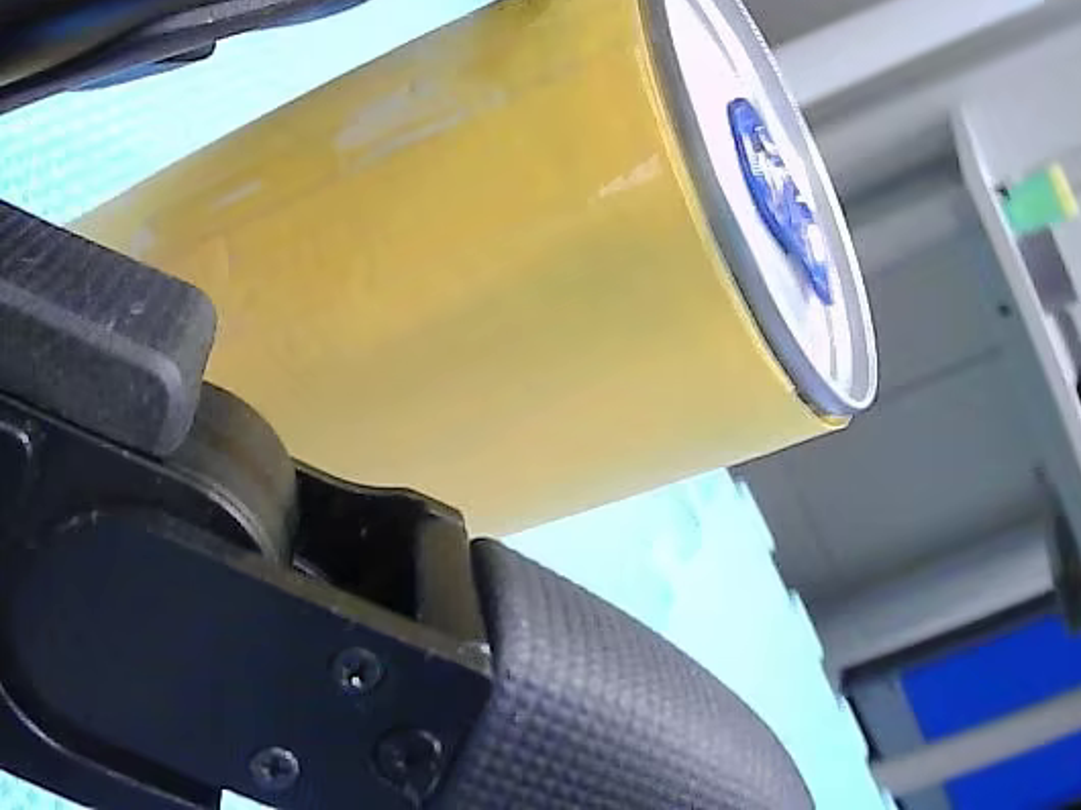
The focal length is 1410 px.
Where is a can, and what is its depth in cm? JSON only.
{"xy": [527, 274], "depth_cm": 11.4}
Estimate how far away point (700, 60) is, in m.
0.118
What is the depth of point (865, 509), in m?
2.089
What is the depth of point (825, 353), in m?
0.120
